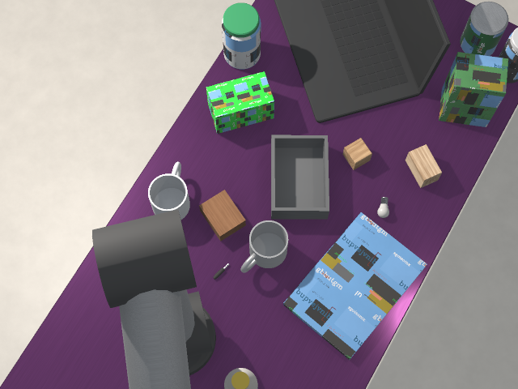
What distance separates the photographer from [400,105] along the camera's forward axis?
6.272 ft

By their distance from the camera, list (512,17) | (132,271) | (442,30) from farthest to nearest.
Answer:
(512,17) > (442,30) > (132,271)

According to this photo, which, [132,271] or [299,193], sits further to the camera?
[299,193]

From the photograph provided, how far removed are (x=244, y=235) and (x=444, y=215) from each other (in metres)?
0.39

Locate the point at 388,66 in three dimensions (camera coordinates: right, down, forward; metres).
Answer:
(0.262, -0.260, 1.926)

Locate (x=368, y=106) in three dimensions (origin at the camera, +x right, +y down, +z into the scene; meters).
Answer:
(0.219, -0.176, 1.898)

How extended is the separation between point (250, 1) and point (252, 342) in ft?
5.19

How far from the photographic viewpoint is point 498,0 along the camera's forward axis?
10.052 ft

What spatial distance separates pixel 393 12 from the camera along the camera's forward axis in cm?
193.3

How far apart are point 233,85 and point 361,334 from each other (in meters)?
0.53

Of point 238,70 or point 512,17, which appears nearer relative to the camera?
point 238,70

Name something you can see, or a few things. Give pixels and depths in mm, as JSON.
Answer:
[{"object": "mug", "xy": [266, 245], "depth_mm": 1812}, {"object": "bulb", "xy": [384, 207], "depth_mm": 1819}]

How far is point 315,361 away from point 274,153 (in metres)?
0.40

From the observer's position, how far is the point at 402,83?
6.280 feet

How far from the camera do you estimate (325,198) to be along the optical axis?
179.3 centimetres

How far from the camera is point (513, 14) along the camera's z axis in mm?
3047

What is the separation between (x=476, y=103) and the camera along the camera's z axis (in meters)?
1.80

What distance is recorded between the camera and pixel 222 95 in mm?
1829
